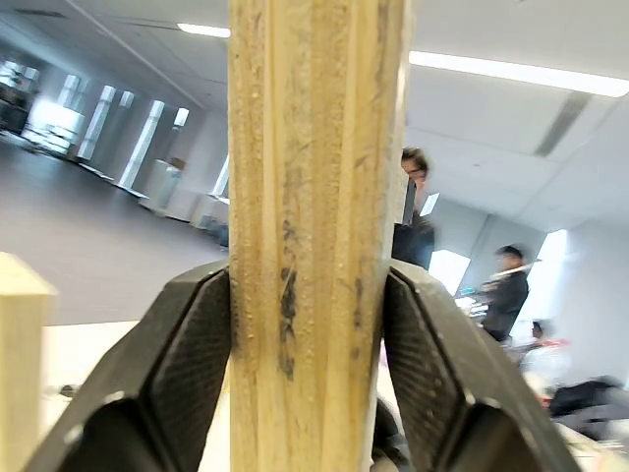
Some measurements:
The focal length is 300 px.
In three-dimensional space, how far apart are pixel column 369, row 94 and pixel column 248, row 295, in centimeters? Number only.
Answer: 5.6
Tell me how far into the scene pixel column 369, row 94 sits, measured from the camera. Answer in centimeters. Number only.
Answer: 6.8
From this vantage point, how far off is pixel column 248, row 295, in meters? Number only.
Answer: 0.076
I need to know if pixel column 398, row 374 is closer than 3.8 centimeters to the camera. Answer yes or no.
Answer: No
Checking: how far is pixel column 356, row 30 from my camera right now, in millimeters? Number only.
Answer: 65
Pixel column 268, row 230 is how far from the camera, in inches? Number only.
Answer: 2.9
